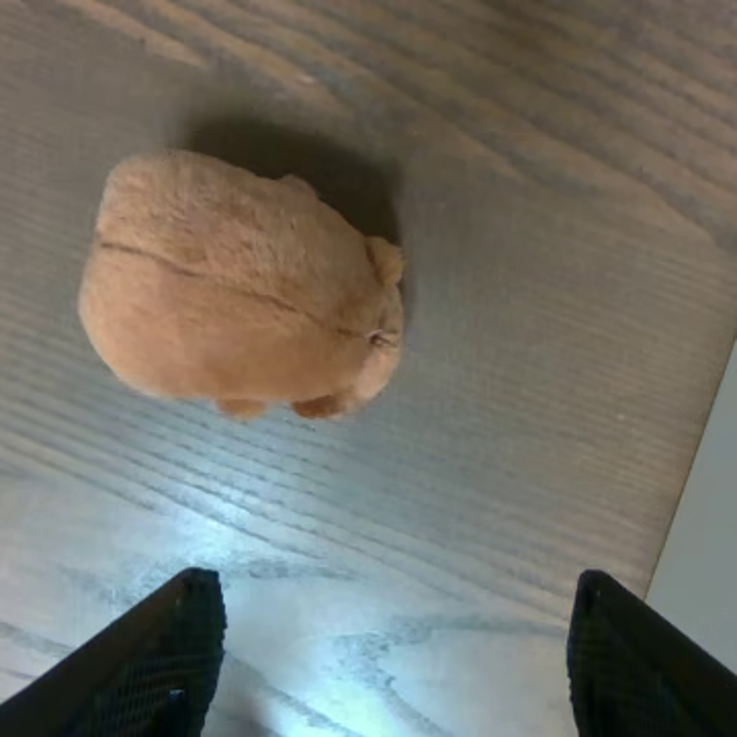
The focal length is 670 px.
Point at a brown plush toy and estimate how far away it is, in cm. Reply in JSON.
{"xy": [242, 310], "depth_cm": 18.7}
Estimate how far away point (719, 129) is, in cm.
27.8
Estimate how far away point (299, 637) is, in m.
0.29
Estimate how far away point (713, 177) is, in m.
0.28
